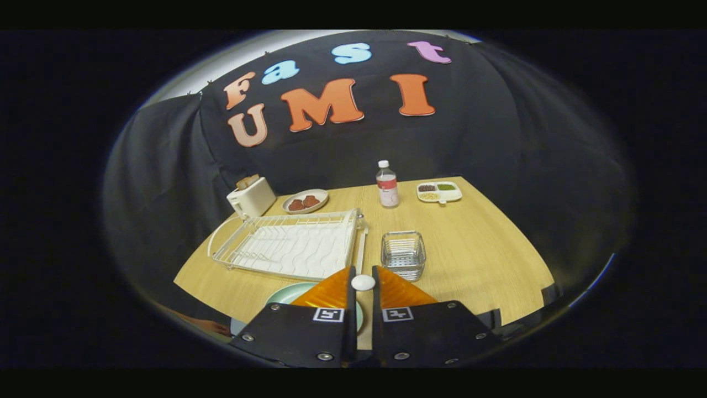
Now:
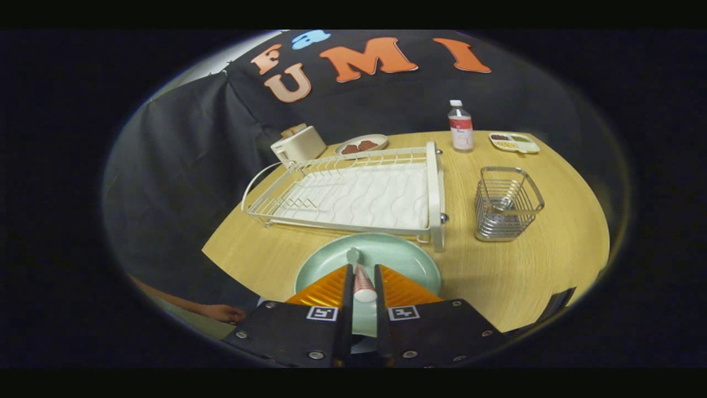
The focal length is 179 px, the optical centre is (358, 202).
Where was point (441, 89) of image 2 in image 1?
[381, 140]
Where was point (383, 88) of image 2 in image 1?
[330, 139]
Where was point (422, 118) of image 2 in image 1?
[362, 170]
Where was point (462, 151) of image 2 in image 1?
[388, 207]
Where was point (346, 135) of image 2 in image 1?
[294, 186]
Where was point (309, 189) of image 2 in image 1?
[261, 241]
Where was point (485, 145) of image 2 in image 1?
[411, 198]
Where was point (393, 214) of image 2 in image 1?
[324, 267]
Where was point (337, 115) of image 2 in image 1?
[286, 165]
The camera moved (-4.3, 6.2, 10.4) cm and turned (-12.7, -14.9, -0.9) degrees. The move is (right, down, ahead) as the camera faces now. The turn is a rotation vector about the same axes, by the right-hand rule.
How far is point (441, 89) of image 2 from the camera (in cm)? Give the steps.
Match in image 1: (381, 140)
Lens distortion: too large to triangulate
Depth ≈ 50.4 cm
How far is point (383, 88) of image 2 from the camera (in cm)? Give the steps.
Match in image 1: (330, 139)
Lens distortion: too large to triangulate
Depth ≈ 59.2 cm
